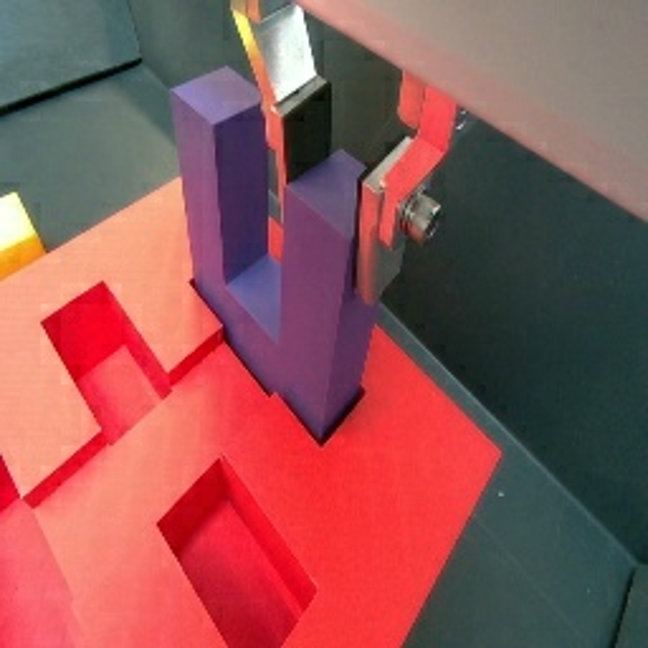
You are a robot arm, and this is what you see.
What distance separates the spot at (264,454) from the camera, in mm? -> 179 millimeters.
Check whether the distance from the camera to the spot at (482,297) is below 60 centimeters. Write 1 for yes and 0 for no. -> 1
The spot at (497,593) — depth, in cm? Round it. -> 21 centimeters.
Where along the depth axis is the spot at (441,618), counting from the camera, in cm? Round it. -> 20 centimeters.
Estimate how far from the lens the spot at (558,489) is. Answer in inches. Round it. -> 10 inches.
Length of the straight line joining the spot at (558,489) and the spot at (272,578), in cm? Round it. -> 18 centimeters.
